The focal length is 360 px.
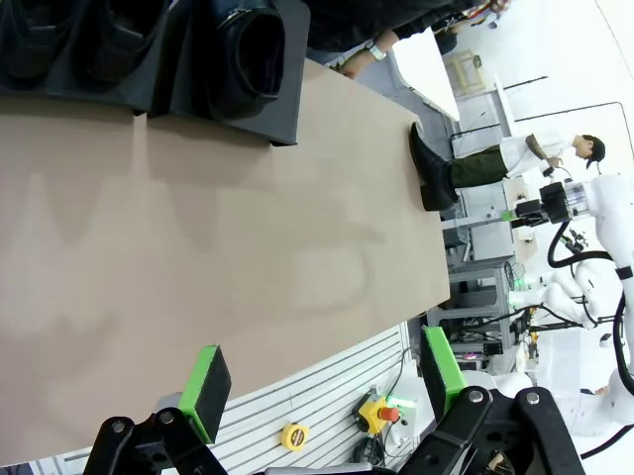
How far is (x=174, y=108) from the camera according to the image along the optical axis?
0.383 meters

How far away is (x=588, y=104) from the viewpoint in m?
3.130

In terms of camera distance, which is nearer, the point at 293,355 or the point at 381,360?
the point at 293,355

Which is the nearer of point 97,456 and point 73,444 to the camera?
point 97,456

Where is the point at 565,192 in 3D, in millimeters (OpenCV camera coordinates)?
(566, -117, 693)

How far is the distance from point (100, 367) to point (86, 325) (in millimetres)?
50

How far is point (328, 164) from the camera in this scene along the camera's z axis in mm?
693

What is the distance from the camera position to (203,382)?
0.113m

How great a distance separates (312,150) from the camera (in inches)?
26.13

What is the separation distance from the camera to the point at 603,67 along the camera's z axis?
9.603ft

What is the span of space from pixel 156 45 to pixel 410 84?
98.3 centimetres

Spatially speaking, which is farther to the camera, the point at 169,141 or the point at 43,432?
the point at 169,141

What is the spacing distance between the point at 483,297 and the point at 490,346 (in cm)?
42.2

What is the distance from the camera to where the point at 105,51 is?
0.805ft

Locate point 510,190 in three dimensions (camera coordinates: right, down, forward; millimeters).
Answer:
(1401, -387, 2377)

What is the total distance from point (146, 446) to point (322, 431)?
78.2 cm

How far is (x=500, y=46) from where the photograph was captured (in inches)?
145.38

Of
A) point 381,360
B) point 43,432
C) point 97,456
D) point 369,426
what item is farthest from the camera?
point 381,360

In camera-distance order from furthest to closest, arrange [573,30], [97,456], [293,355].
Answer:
1. [573,30]
2. [293,355]
3. [97,456]

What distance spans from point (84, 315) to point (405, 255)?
729 mm

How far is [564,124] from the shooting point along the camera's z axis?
3311mm

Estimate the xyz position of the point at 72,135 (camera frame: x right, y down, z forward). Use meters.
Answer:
(-0.286, -0.126, 0.337)

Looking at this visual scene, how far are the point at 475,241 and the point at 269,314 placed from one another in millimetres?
3840
